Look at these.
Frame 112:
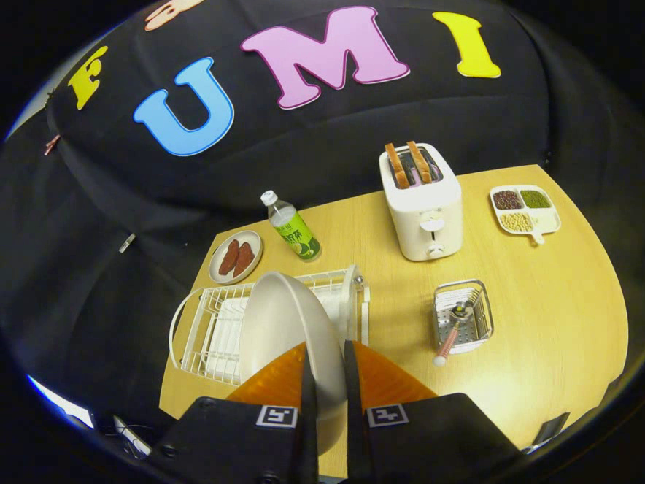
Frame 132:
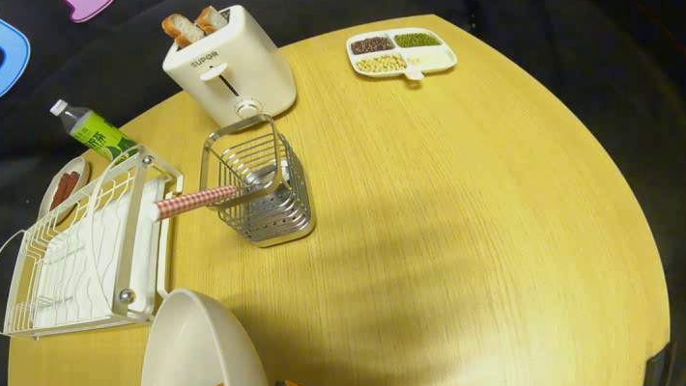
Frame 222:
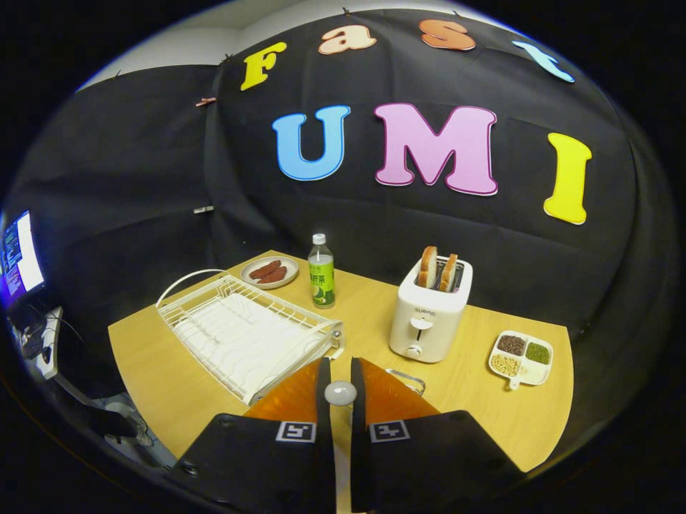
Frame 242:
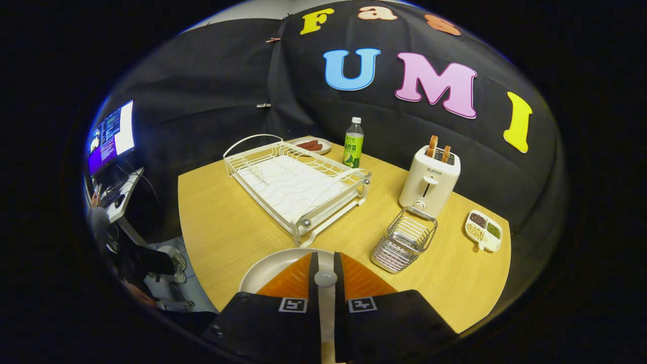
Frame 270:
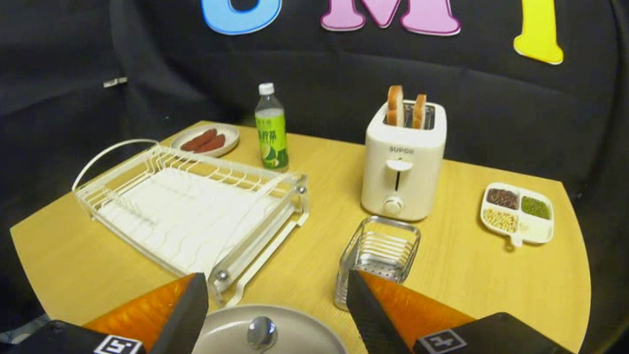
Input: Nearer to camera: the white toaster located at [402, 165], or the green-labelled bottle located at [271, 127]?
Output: The white toaster.
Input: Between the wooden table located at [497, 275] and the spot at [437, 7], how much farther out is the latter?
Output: 7.2 inches.
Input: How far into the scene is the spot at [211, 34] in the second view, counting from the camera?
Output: 13.1 inches.
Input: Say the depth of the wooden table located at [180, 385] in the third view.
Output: 12.4 inches.
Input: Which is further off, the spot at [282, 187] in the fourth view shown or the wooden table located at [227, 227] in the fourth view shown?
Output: The spot at [282, 187] in the fourth view shown.
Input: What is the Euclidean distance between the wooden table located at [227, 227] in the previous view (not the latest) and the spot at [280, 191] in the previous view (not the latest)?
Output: 7.1 inches.
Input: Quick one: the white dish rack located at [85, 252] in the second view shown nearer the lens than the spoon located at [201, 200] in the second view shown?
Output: No.
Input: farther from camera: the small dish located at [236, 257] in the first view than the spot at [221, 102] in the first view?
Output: Yes.
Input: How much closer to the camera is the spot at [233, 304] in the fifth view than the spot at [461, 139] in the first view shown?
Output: 8.9 inches.
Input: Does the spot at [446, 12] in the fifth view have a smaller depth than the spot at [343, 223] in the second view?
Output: No.
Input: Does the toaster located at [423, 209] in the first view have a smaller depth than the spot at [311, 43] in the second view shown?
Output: Yes.
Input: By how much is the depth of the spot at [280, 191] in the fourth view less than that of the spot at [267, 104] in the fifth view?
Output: 3.7 inches.
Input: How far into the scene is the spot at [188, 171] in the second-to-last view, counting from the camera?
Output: 32.3 inches.
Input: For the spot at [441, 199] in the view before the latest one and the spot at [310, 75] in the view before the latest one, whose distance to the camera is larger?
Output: The spot at [310, 75] in the view before the latest one.
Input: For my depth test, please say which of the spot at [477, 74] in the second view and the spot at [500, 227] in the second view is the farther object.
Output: The spot at [477, 74] in the second view.
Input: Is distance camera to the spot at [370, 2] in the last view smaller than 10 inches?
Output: No.
